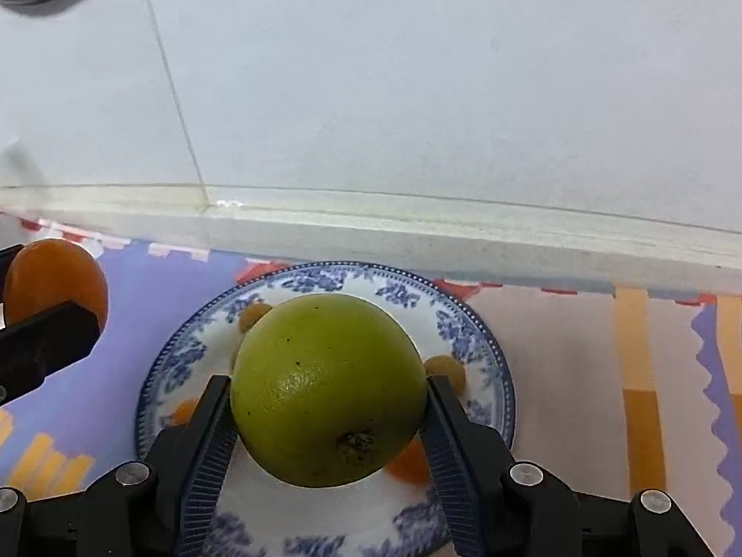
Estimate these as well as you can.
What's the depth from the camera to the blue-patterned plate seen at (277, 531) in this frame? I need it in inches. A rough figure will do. I'd estimate 8in.
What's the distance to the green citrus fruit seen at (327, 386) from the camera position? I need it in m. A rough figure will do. I'd say 0.09m.
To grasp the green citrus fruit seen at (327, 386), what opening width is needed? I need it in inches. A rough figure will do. 2in or so.
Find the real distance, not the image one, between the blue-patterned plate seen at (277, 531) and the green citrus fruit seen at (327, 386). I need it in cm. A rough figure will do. Just about 15cm.
